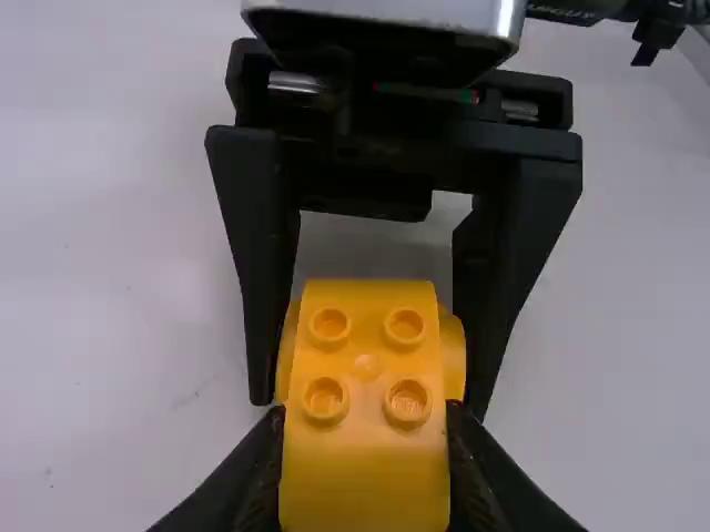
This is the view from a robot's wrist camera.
Is the point at (640,232) out past 30 centimetres from the camera? True or false? false
From where this photo was taken, how far away is the point at (253,319)? Write numbers in words. twelve centimetres
What's the range from the camera to the point at (611,464)? Write numbers in words. fourteen centimetres
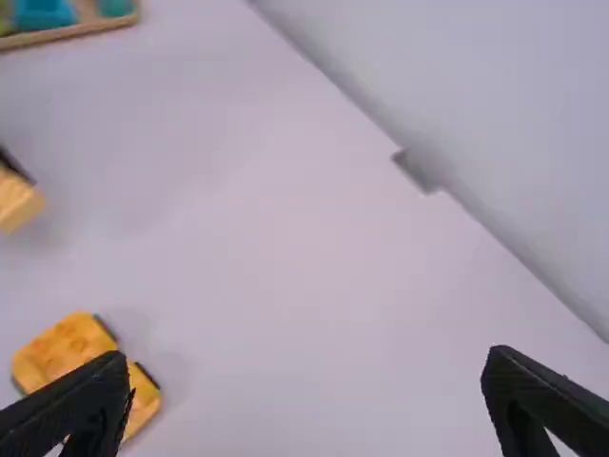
Is the point at (497,136) out past 20 centimetres from the camera? True or false? true
From where this photo was taken, how far away is the point at (67,360)? Write numbers in words. twenty-five centimetres
What's the range from the camera to the point at (270,397)? Write numbers in words. thirty centimetres
